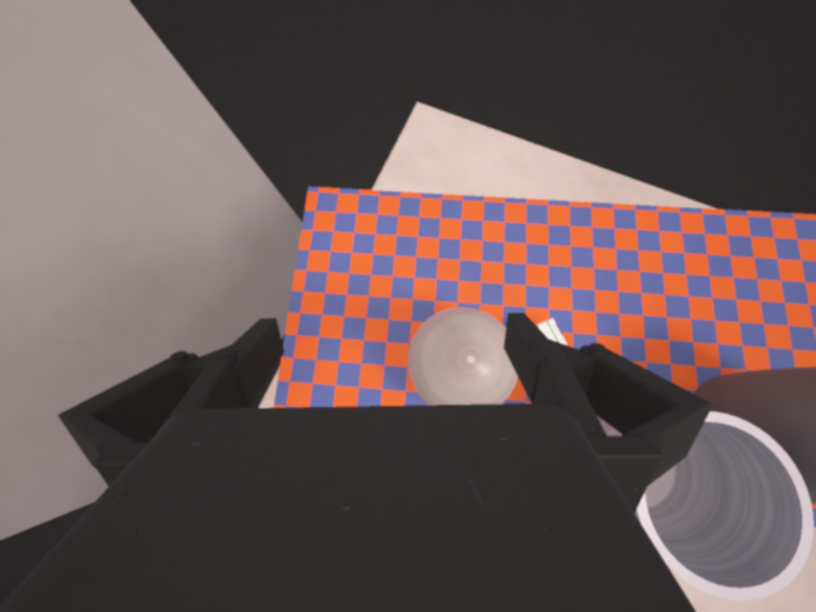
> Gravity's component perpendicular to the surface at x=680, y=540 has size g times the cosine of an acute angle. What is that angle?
84°
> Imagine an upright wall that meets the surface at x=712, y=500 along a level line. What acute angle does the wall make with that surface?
7°
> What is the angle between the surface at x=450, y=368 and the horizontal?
21°
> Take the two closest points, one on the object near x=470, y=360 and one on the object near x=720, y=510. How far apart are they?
57 millimeters
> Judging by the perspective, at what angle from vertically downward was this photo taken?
12°
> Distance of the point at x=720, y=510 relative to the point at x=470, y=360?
163 millimeters
